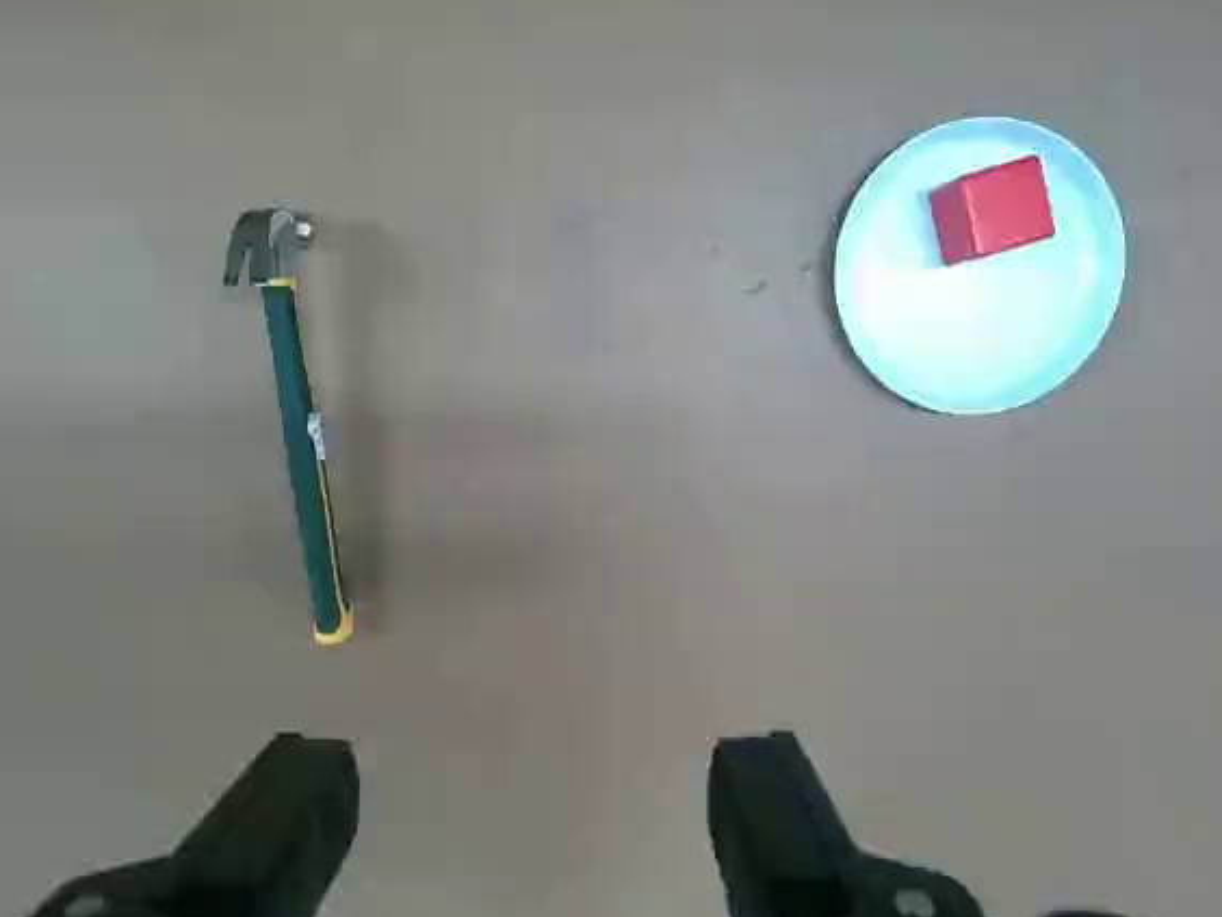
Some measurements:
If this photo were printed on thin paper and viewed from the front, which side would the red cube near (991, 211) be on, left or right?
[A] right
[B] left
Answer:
[A]
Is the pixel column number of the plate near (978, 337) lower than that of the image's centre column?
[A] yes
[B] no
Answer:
[B]
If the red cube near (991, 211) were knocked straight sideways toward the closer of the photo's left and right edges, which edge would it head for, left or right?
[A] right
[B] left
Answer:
[A]
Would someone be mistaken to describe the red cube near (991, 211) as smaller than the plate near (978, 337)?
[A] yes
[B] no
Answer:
[B]
